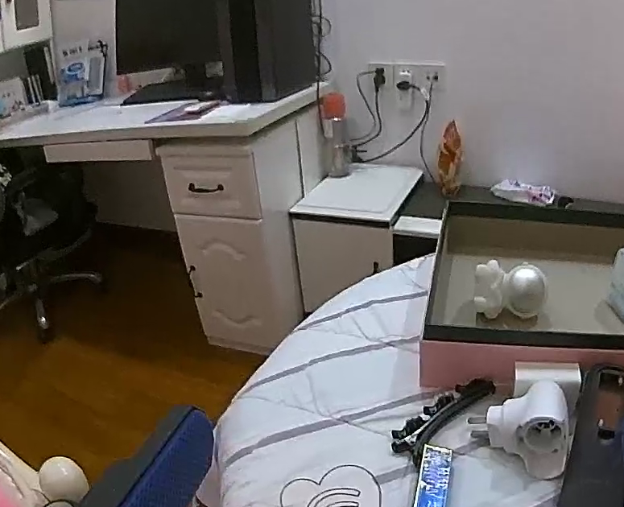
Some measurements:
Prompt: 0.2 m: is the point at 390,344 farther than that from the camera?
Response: Yes.

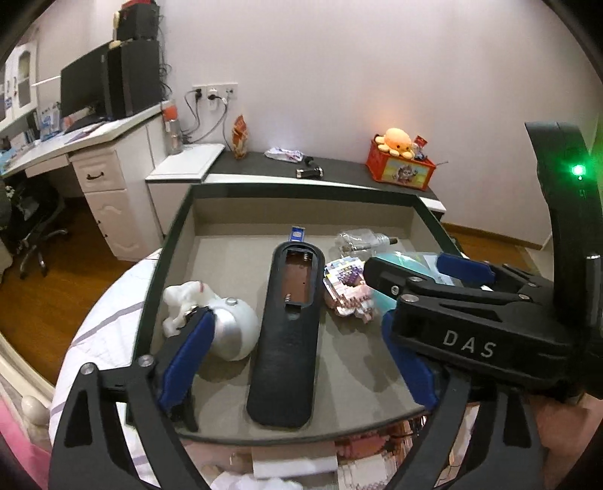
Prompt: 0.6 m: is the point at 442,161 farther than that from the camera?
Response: Yes.

